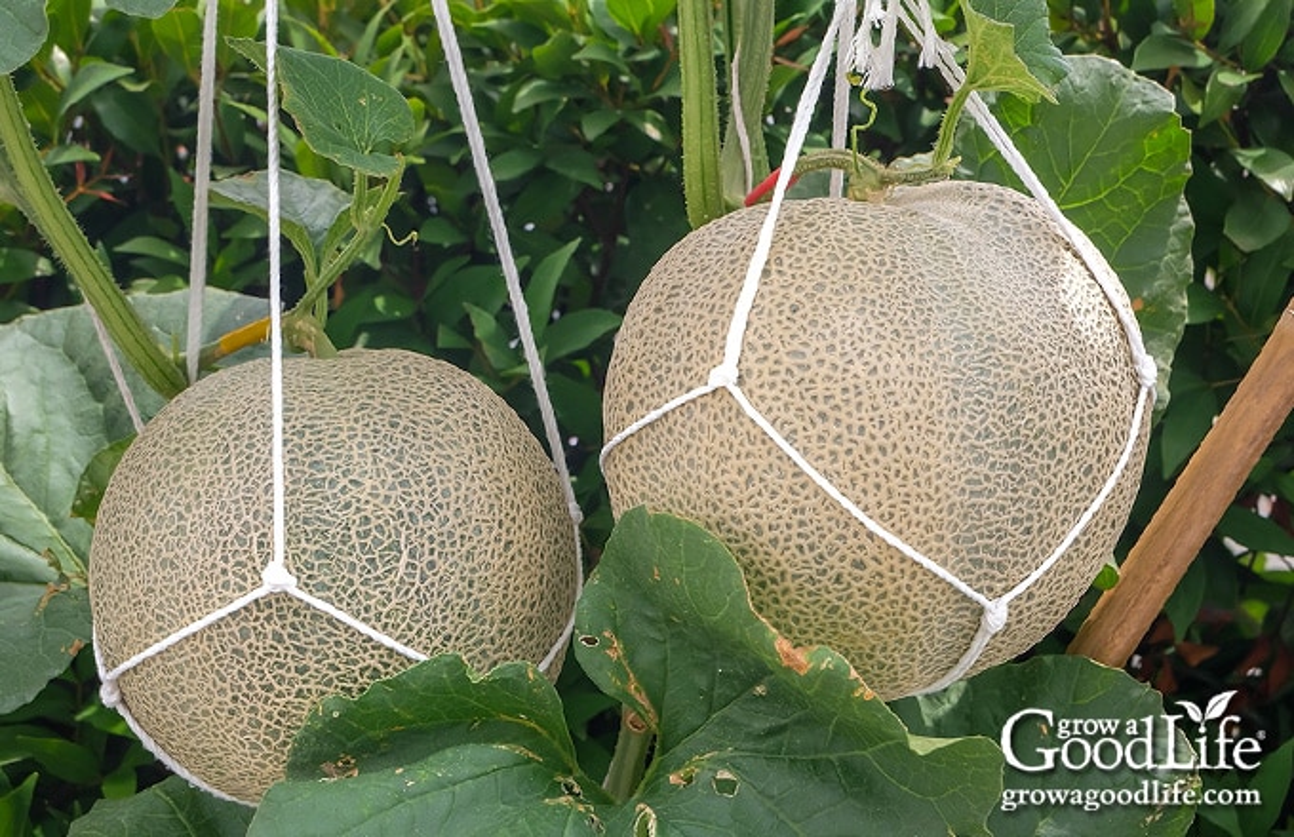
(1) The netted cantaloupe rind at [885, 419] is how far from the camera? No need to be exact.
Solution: It's about 60 cm away.
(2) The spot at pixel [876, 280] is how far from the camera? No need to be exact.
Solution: It's about 62 cm away.
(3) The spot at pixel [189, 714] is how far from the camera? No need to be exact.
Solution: It's about 64 cm away.
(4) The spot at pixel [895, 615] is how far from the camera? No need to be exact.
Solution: It's about 62 cm away.
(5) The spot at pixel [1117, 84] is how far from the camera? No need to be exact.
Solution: It's about 77 cm away.
